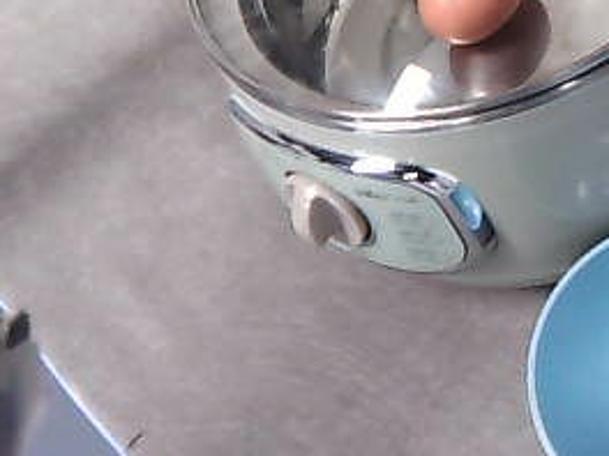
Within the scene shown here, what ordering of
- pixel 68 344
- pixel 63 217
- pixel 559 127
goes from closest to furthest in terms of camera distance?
1. pixel 559 127
2. pixel 68 344
3. pixel 63 217

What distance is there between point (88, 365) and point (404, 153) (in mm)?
239

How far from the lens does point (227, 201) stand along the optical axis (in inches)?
21.43

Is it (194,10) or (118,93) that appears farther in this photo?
(118,93)

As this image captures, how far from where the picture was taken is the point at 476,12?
1.431 feet

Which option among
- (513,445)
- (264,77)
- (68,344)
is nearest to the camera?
(264,77)

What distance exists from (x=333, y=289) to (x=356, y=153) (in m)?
0.136

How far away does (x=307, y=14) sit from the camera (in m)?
0.472

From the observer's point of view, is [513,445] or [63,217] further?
[63,217]

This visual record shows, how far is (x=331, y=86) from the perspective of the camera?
1.545 ft

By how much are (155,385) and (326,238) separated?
14.2 centimetres

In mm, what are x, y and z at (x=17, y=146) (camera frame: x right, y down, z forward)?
(-168, -49, 633)

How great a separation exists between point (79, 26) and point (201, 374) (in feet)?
0.916

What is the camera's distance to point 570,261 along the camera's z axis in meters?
0.399

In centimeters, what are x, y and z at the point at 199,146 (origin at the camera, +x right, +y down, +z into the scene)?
(-5.7, -4.5, 57.3)

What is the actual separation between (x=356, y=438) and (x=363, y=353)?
3.8 centimetres

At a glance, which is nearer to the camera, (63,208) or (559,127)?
(559,127)

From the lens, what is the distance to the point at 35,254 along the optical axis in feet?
1.905

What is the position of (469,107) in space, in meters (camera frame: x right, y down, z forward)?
(0.054, -0.040, 0.336)

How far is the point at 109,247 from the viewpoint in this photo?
0.561 metres

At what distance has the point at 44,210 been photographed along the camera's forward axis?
1.951 ft

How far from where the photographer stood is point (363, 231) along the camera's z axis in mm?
396

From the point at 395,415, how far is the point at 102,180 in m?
0.233
